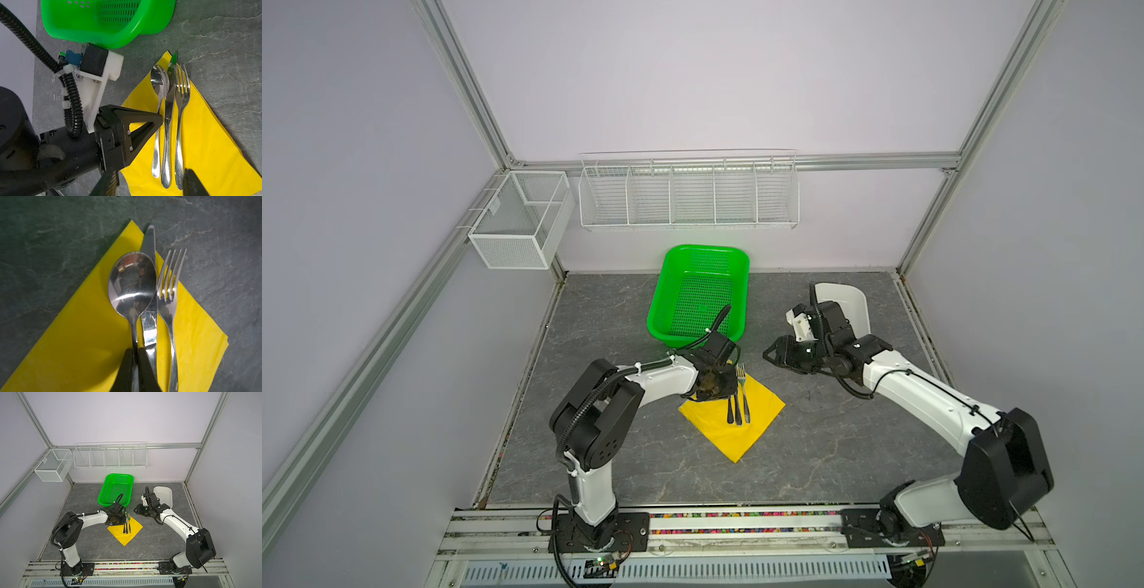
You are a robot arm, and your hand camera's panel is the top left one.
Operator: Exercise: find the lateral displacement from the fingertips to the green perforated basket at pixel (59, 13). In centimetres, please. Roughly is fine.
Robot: Centering the tool tip on the green perforated basket at pixel (59, 13) calls for a sideways translation of 17 centimetres left.
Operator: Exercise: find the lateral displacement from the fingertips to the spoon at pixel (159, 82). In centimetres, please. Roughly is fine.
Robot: Centering the tool tip on the spoon at pixel (159, 82) calls for a sideways translation of 2 centimetres right.
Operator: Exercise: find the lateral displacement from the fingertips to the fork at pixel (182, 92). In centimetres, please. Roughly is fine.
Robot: Centering the tool tip on the fork at pixel (182, 92) calls for a sideways translation of 5 centimetres right.
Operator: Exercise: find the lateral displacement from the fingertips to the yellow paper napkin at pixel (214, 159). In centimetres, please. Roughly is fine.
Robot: Centering the tool tip on the yellow paper napkin at pixel (214, 159) calls for a sideways translation of 8 centimetres right.
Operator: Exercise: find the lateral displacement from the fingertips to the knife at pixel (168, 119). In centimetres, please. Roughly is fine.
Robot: Centering the tool tip on the knife at pixel (168, 119) calls for a sideways translation of 3 centimetres right.
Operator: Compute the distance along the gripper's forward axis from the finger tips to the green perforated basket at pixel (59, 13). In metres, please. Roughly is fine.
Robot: Ignoring sideways offset, the green perforated basket at pixel (59, 13) is ahead of the fingertips along the tool axis by 0.29 metres.
